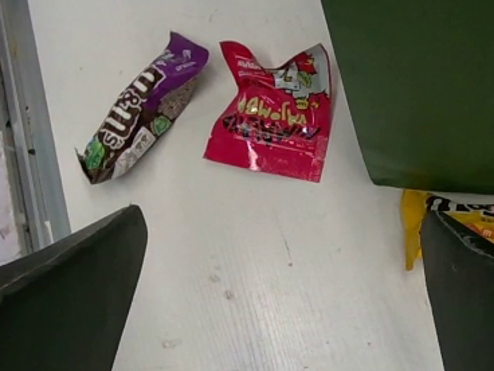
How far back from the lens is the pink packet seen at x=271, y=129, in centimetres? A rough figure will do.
38

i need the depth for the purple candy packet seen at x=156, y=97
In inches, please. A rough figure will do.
15

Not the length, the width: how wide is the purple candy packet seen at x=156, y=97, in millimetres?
42

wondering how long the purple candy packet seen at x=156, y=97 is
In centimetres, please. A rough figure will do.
12

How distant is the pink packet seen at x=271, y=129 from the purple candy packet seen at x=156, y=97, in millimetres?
90

